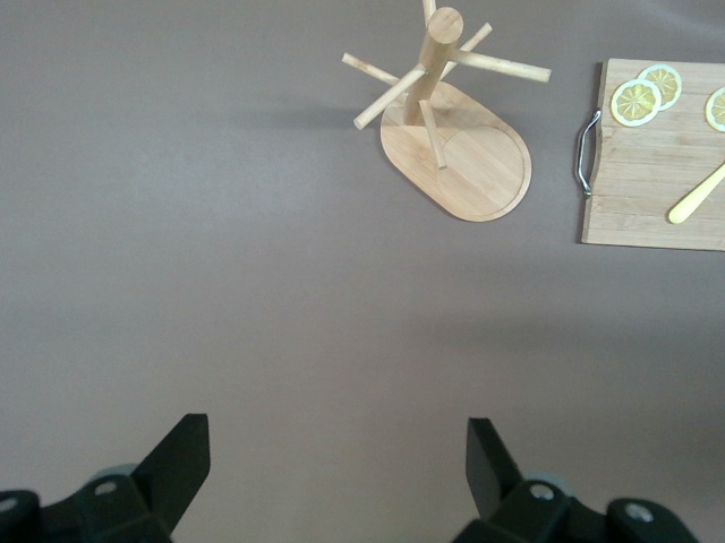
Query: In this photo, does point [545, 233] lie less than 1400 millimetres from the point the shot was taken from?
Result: Yes
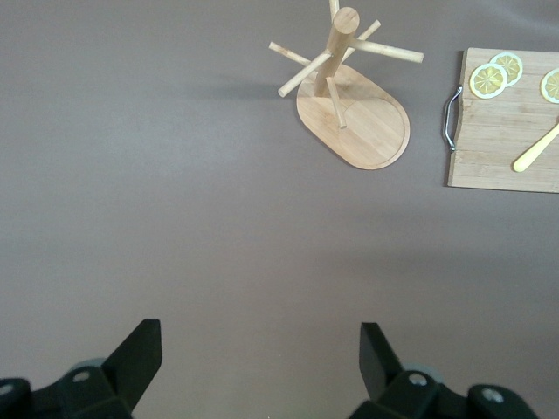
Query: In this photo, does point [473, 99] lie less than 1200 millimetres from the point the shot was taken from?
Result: Yes
